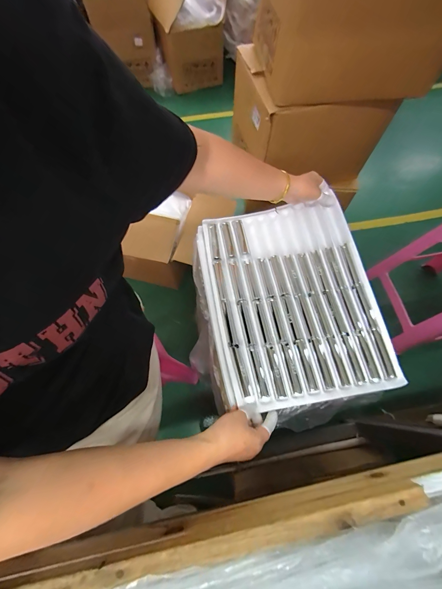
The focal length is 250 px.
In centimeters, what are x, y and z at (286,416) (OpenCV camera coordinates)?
(13.6, 25.2, 52.0)

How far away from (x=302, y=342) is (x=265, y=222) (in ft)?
0.987

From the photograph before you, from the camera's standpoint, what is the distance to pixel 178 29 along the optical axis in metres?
1.490

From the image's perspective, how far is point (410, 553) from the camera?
264mm

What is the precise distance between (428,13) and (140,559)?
55.28 inches

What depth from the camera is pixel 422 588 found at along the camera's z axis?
0.803 ft

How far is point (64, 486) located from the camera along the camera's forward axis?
0.751 feet

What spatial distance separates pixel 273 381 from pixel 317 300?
7.27 inches

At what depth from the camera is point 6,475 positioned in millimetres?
219

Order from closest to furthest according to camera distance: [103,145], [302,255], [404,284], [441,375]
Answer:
[103,145] → [302,255] → [441,375] → [404,284]

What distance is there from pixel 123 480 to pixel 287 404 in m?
0.285

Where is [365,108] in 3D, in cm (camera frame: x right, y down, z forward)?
(41.8, -53.7, 72.6)

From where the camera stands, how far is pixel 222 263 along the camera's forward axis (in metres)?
0.547

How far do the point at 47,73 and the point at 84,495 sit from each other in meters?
0.337

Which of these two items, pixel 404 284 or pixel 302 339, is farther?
pixel 404 284

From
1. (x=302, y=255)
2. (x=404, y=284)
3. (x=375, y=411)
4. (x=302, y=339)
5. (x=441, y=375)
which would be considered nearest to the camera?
(x=302, y=339)

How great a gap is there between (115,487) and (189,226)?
89.3cm

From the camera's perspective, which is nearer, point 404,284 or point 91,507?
point 91,507

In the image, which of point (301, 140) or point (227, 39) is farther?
point (227, 39)

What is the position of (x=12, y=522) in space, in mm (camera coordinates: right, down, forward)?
(-164, 179, 197)

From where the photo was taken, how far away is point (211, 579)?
237mm

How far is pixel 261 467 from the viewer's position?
746mm

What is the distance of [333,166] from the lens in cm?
102.4
